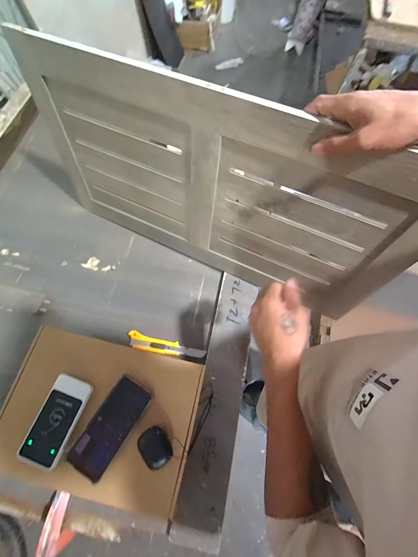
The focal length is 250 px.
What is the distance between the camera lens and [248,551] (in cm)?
108.7

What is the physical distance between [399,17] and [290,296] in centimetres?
156.0

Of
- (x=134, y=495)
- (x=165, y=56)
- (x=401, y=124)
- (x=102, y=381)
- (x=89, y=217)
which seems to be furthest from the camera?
(x=165, y=56)

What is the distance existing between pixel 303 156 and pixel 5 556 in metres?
1.654

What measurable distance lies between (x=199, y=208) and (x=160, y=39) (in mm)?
2268

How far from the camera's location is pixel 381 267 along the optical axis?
0.439 meters

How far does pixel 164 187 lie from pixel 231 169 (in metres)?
0.168

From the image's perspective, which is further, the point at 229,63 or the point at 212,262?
the point at 229,63

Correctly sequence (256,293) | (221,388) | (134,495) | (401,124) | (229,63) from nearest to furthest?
(401,124) < (134,495) < (221,388) < (256,293) < (229,63)

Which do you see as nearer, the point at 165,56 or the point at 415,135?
the point at 415,135

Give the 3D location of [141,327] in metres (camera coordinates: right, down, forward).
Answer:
(-0.164, 0.119, 0.600)

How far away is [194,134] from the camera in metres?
0.395

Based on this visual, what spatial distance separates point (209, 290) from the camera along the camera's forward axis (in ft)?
2.132

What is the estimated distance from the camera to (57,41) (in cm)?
37.6

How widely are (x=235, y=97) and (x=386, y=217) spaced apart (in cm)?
27.6

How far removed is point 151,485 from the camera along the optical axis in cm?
41.6

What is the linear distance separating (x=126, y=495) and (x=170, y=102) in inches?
24.87

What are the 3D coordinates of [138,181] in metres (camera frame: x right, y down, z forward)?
(-0.155, -0.214, 0.545)

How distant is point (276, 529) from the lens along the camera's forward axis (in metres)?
0.289

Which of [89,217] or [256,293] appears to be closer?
[256,293]

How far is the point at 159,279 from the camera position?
0.652 metres

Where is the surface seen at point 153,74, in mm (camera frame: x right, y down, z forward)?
(-79, -289, 349)

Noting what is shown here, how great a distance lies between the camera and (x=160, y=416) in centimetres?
46.9
